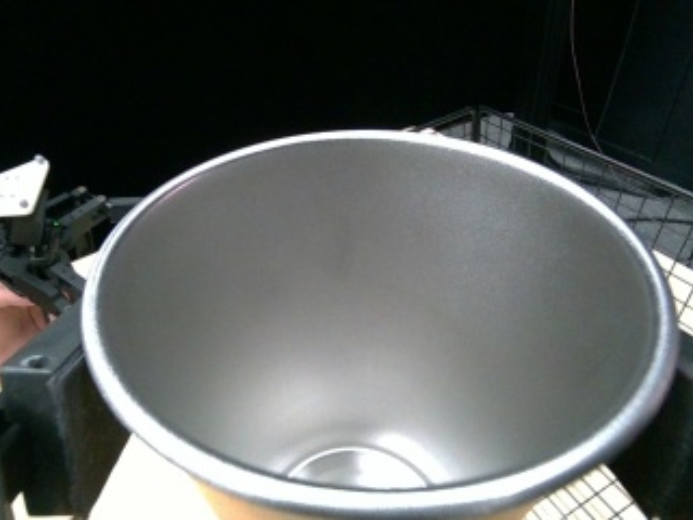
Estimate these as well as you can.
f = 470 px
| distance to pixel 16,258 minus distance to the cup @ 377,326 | 21.2 centimeters. |
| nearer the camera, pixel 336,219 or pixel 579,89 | Pixel 336,219. |
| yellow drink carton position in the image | Yellow drink carton not visible. |
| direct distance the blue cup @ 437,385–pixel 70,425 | No blue cup in view. |
